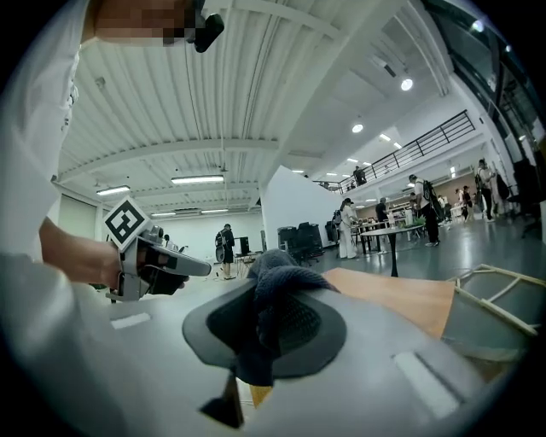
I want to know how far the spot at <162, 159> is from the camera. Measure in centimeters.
209.5cm.
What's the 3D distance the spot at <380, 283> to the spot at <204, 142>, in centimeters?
284.1cm.
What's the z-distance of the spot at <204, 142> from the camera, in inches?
75.1in.
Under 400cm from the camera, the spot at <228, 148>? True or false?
True.
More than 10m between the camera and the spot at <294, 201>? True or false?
False.
